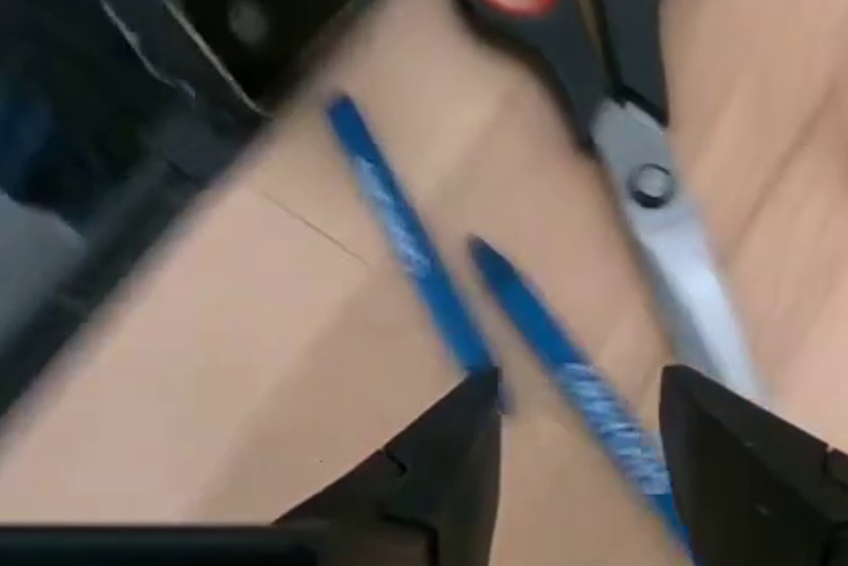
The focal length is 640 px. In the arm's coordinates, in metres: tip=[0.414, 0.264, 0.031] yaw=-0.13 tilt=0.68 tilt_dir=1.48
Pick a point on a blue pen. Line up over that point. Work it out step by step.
Blue pen: at (590, 395)
Where the gripper would land: (568, 416)
Gap right in the image ≈ 0.004 m
Gap up in the image ≈ 0.005 m
Image right, in the arm's axes = (cos(yaw), sin(yaw)) = (cos(-0.13), sin(-0.13)) = (0.992, -0.130)
Image up, in the arm's axes = (-sin(yaw), cos(yaw)) = (0.130, 0.992)
Move = gap right × image right + gap up × image up = 0.004 × (0.992, -0.130) + 0.005 × (0.130, 0.992) = (0.005, 0.004) m
Goal = tip + move = (0.414, 0.264) + (0.005, 0.004) = (0.419, 0.268) m
Distance to move = √(0.005² + 0.004²) = 0.006 m
Already lined up (within 0.02 m)? 0.006 < 0.02, so yes
